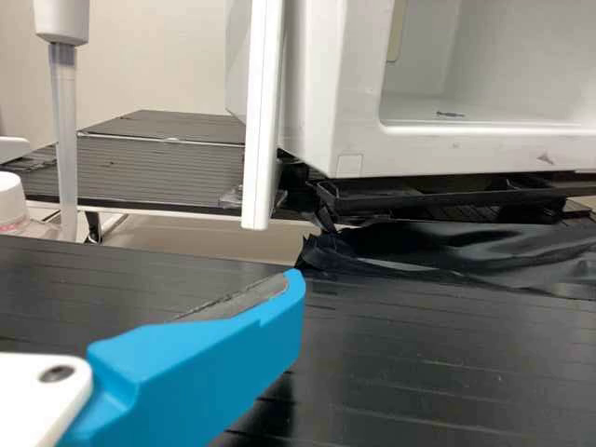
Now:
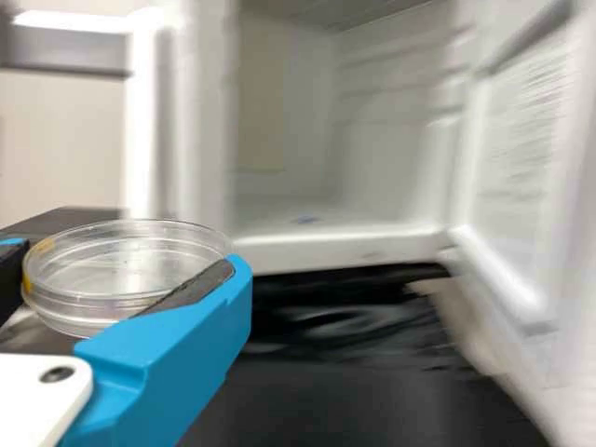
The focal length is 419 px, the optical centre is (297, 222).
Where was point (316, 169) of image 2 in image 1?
[438, 62]
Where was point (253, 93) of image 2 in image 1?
out of view
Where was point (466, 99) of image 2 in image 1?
out of view
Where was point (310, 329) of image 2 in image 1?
[459, 248]
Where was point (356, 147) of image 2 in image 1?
[500, 30]
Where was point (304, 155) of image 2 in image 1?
[426, 44]
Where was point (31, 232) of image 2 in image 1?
[121, 131]
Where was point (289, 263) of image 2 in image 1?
[444, 165]
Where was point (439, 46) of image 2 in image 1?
out of view
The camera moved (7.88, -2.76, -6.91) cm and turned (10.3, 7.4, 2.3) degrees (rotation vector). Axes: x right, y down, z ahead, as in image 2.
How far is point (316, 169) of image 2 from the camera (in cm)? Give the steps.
Match in image 1: (438, 62)
Lens distortion: small
Corrected for the turn = (438, 62) rotated by (-10.3, -7.4, -2.3) degrees = (370, 143)
Disparity in x = 370 − 316 = 54 px
Pixels from centre = 370 − 297 = 73 px
Depth = (focal length × move right − pixels from centre × move ahead) / disparity = (419 × 7.88 − 73 × (-6.91)) / 54 = (3301.72 − (-504.43)) / 54 = 3806.15 / 54 = 70.5 cm
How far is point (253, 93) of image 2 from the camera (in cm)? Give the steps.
Match in image 1: out of view, so can't triangulate
Depth ≈ 63.9 cm
